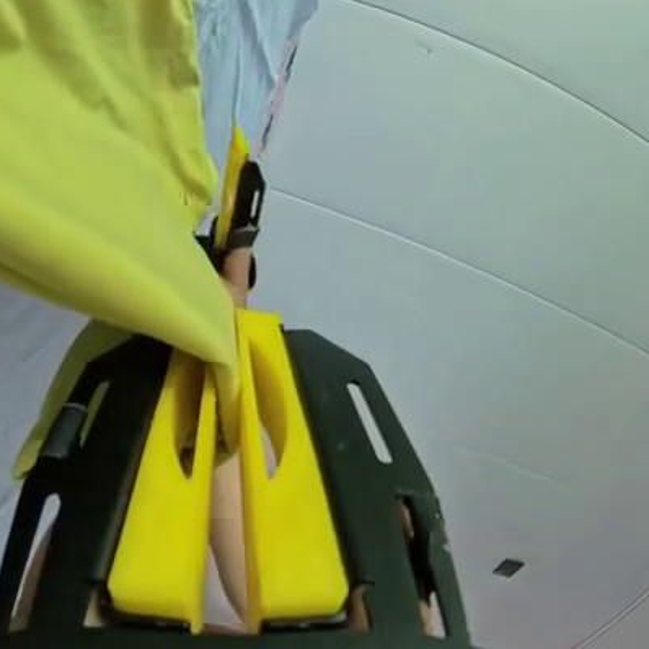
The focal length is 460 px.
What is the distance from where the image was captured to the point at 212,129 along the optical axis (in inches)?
26.15

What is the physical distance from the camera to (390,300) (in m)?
1.567

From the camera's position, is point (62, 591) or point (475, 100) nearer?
point (62, 591)

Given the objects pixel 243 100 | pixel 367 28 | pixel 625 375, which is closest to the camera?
pixel 243 100

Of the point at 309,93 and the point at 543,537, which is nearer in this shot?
the point at 309,93

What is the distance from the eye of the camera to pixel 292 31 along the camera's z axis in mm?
972

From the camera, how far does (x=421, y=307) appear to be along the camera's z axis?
1.577 m

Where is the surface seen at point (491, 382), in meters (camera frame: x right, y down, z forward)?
(0.631, 0.210, 1.692)

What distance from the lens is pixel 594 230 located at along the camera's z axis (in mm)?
1456

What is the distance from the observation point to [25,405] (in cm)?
35.6

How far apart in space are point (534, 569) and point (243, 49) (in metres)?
2.532

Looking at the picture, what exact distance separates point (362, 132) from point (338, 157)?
10.6 cm

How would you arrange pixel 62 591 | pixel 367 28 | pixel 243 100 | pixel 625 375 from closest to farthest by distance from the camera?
pixel 62 591 < pixel 243 100 < pixel 367 28 < pixel 625 375

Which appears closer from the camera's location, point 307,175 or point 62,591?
point 62,591

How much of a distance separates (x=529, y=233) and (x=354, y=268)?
1.966 ft

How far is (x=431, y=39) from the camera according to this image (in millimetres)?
1238

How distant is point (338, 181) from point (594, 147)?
86.3 cm

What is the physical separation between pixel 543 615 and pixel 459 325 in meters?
1.986

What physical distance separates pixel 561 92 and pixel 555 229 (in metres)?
0.440

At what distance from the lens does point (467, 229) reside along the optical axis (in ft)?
4.829

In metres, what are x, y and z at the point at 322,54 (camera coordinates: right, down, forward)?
(0.023, -0.800, 1.253)

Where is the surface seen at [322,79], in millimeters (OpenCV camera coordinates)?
(18, -731, 1283)

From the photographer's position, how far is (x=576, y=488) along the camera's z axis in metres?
1.886
